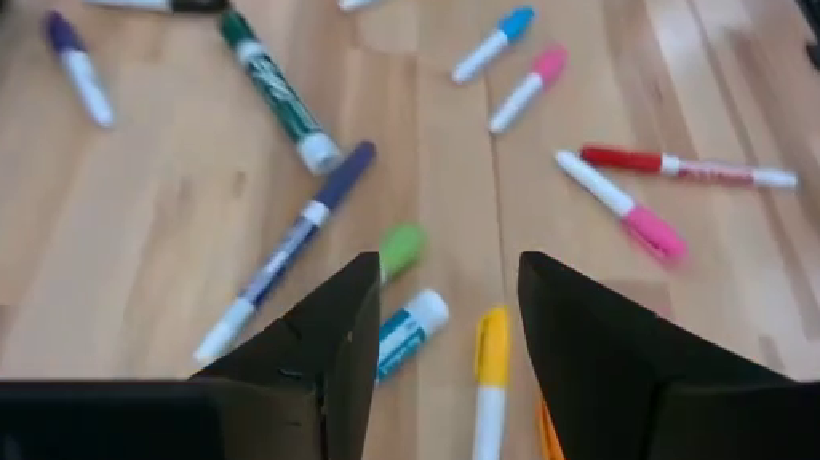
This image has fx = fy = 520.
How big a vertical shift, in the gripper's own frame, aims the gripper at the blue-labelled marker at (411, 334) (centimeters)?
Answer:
down by 8.2
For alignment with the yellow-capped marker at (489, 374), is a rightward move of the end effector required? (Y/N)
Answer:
Y.
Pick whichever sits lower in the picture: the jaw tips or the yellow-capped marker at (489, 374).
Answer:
The yellow-capped marker at (489, 374).
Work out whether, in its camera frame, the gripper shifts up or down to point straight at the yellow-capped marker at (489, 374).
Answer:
down
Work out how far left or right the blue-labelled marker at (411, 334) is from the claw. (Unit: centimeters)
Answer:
left by 0.9
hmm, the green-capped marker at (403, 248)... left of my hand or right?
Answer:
left
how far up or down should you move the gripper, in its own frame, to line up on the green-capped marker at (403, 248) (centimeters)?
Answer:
down by 5.6
